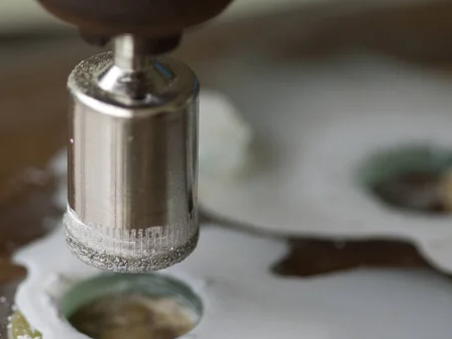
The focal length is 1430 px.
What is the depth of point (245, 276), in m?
0.325
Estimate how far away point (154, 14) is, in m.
0.254
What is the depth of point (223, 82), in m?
0.402
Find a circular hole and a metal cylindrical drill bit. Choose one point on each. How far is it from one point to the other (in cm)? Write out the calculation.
Circular hole: at (132, 309), depth ≈ 31.7 cm
Metal cylindrical drill bit: at (133, 160), depth ≈ 26.8 cm
Offset in the image plane ≈ 3.2 cm
Depth offset = 31.7 - 26.8 = 4.9 cm
Total distance = sqrt(offset in the image plane^2 + depth offset^2) = sqrt(3.2^2 + 4.9^2) = 5.9 cm
